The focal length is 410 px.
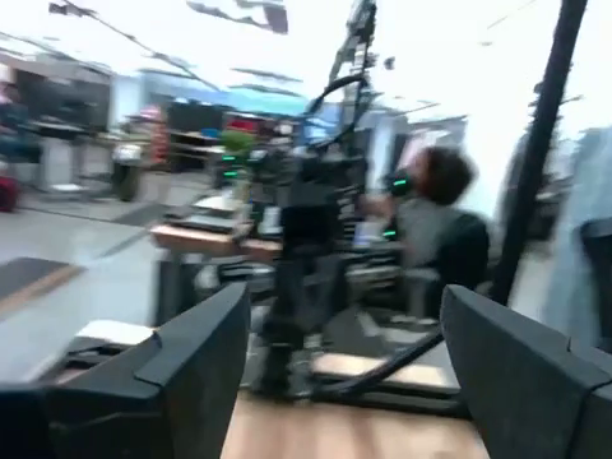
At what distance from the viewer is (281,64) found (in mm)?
5184

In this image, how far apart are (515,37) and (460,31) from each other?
2.020 ft

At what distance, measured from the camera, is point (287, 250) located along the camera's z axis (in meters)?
0.42

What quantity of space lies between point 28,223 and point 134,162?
153.5 centimetres

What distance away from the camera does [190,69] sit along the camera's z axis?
16.848ft

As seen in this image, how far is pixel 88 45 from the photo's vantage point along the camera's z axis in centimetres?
504.1

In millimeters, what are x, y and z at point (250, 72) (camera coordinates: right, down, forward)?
(-690, -1970, 5187)

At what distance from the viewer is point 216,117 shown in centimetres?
531.6

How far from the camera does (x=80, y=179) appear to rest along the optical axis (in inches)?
207.94

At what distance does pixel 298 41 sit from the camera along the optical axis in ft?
16.86

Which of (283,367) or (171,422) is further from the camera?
(283,367)

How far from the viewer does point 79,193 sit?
17.094 ft

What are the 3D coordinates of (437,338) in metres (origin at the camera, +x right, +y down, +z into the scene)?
(0.230, 0.190, 0.709)

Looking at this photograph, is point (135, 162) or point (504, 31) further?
point (135, 162)

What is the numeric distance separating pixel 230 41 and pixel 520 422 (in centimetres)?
563.2

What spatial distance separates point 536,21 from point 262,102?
3.25m

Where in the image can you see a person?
[435,223]

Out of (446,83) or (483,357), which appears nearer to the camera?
(483,357)
